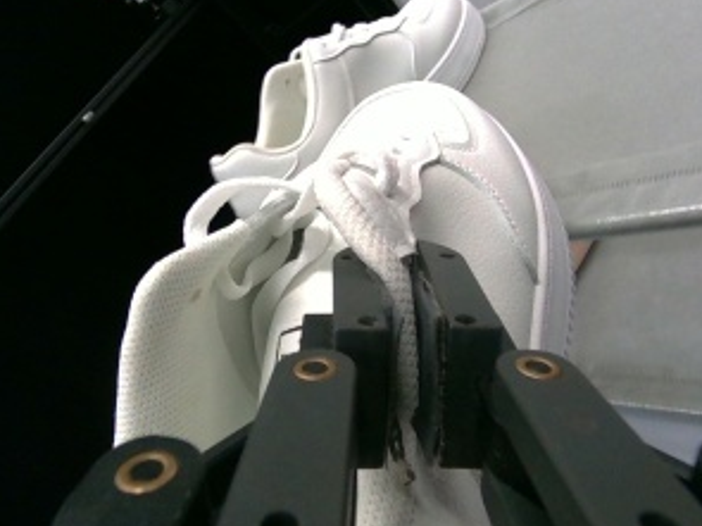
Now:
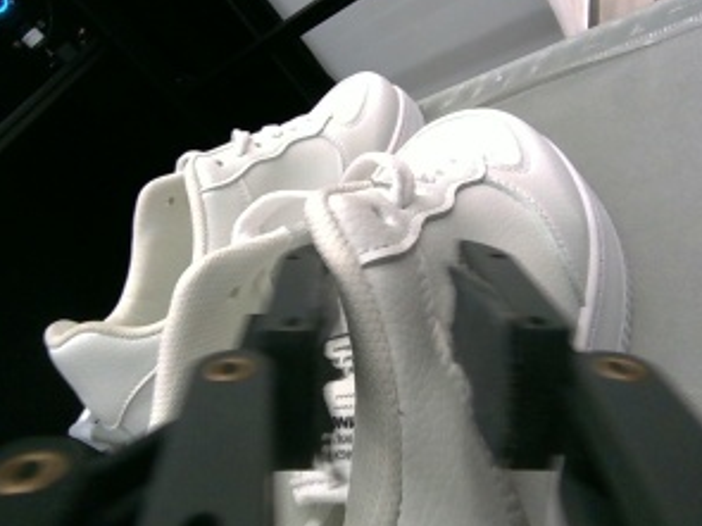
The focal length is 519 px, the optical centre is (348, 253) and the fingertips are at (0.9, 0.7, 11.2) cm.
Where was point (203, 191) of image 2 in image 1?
[314, 62]
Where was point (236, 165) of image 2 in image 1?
[336, 47]
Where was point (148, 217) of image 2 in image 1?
[271, 94]
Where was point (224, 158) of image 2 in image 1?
[328, 42]
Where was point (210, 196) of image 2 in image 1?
[319, 66]
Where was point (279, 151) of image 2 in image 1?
[366, 40]
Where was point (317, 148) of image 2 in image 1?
[395, 40]
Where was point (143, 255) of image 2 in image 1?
[268, 122]
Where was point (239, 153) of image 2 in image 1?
[338, 40]
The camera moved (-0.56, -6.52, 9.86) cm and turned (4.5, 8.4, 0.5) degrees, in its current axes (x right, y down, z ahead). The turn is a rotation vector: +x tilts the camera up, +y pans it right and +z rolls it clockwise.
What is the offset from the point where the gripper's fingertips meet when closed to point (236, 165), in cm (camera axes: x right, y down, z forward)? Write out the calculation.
Same point in image 1: (336, 47)
Lens distortion: small
With the camera's turn undone = (336, 47) rotated by (-4.5, -8.4, -0.5) degrees = (259, 91)
Shift in y = 91 - 165 = -74 px
Pixels from centre = 91 - 253 = -162 px
Depth = (focal length × move down - pixels from centre × move ahead) / shift = (519 × (-6.52) - (-162) × 9.86) / (-74) = (-3383.88 - (-1597.32)) / (-74) = -1786.56 / (-74) = 24.1 cm
Right of the camera = (x - centre x) × depth / focal length = (236 - 348) × 24.1 / 519 = -5.2 cm
Down from the camera = (y - centre y) × depth / focal length = (165 - 253) × 24.1 / 519 = -4.1 cm
From the fingertips = (right, down, depth) - fingertips = (-5.2, -4.1, 24.1) - (0.9, 0.7, 11.2) = (-6.1, -4.8, 12.9) cm
Between the fingers? no
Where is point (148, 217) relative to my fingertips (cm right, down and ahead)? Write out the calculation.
Same point in image 1: (271, 94)
Lens distortion: small
With the camera's turn undone = (271, 94) rotated by (-4.5, -8.4, -0.5) degrees = (192, 134)
Shift in y = 134 - 217 = -83 px
Pixels from centre = 134 - 253 = -119 px
Depth = (focal length × move down - pixels from centre × move ahead) / shift = (519 × (-6.52) - (-119) × 9.86) / (-83) = (-3383.88 - (-1173.34)) / (-83) = -2210.54 / (-83) = 26.6 cm
Right of the camera = (x - centre x) × depth / focal length = (148 - 348) × 26.6 / 519 = -10.3 cm
Down from the camera = (y - centre y) × depth / focal length = (217 - 253) × 26.6 / 519 = -1.8 cm
From the fingertips = (right, down, depth) - fingertips = (-10.3, -1.8, 26.6) - (0.9, 0.7, 11.2) = (-11.2, -2.5, 15.4) cm
Between the fingers? no
